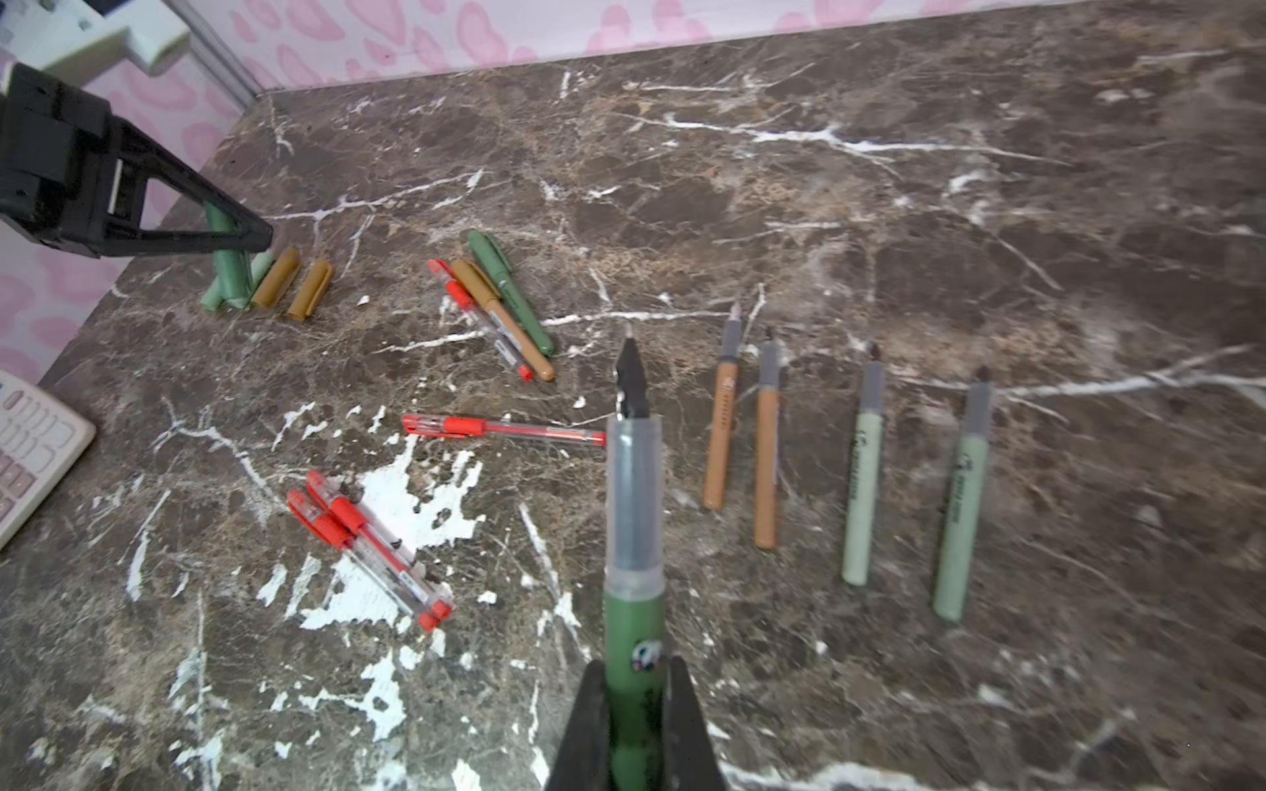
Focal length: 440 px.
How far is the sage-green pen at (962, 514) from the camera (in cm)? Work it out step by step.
Actual span ~ 12.5 cm
Edge pixels: (945, 619), (987, 368)
Apparent span = sqrt((987 - 945)**2 + (619 - 368)**2) = 254 px
Distance = focal length * actual span / apparent span = 440 * 12.5 / 254 = 21.7 cm
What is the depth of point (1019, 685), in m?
0.186
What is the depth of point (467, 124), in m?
0.452
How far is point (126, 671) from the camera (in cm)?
29.3
